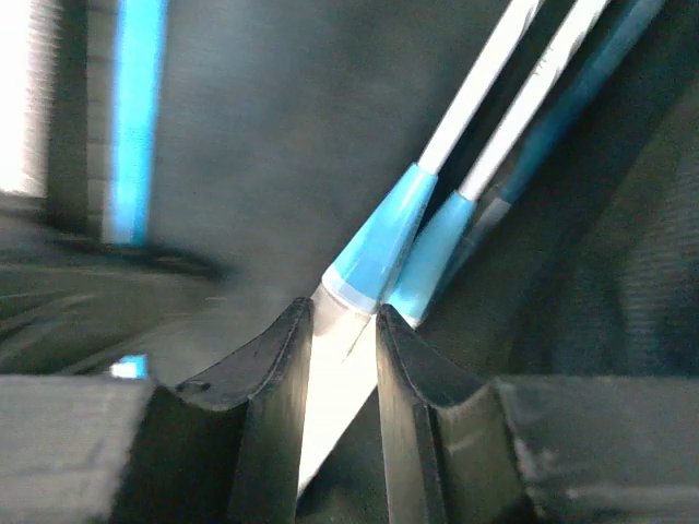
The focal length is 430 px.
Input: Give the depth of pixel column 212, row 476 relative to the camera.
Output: 5.1 centimeters
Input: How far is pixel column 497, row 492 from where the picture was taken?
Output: 3.8 centimeters
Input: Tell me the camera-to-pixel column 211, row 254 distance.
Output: 12.4 centimeters
